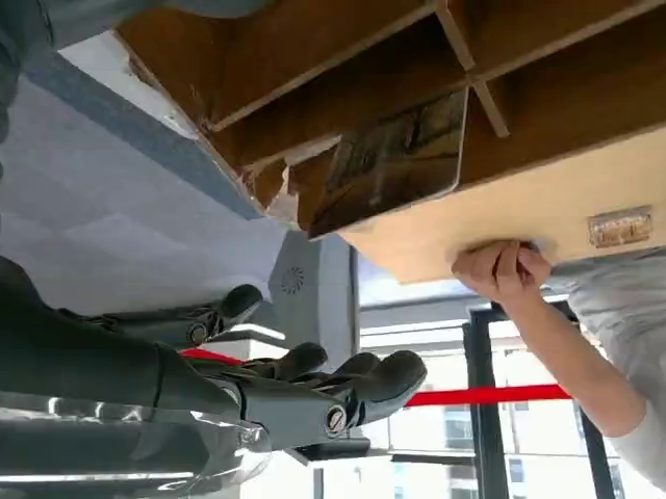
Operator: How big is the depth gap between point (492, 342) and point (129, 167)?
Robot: 1.89 m farther.
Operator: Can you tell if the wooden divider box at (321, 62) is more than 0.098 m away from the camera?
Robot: yes
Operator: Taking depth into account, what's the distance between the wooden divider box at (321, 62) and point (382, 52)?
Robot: The distance is about 0.03 m.
